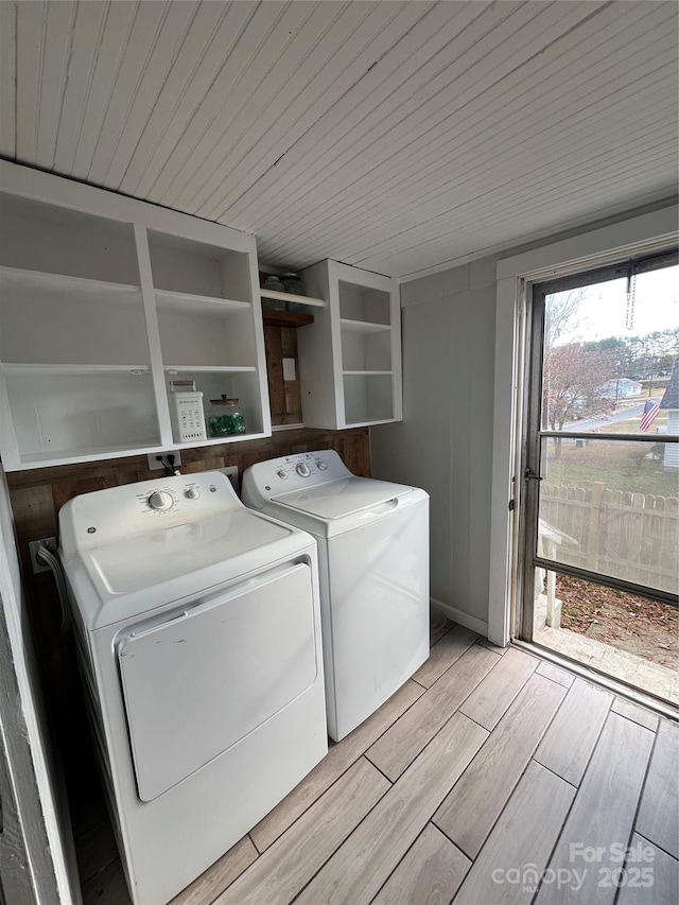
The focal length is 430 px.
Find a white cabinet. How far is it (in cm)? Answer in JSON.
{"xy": [350, 350], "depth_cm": 221.1}
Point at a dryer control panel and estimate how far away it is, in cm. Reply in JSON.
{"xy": [144, 507], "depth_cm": 143.6}
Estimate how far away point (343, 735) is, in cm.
152.8
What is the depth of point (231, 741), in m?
1.19
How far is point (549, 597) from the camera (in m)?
1.93
